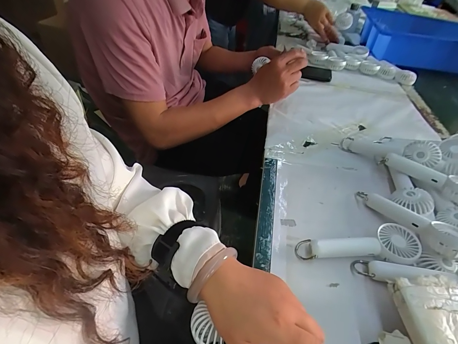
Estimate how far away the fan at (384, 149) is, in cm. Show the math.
Edges: (340, 147), (439, 147)
True size ≈ 19.4 cm
Apparent size = 439 − 340 = 99 px
Focal length ≈ 260 px
Depth = focal length × true size ÷ apparent size = 260 × 19.4 ÷ 99 = 50.9 cm
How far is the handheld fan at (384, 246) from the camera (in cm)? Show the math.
Edges: (296, 244), (421, 250)
True size ≈ 17.8 cm
Apparent size = √((421 − 296)² + (250 − 244)²) = 125 px
Depth = focal length × true size ÷ apparent size = 260 × 17.8 ÷ 125 = 37.0 cm
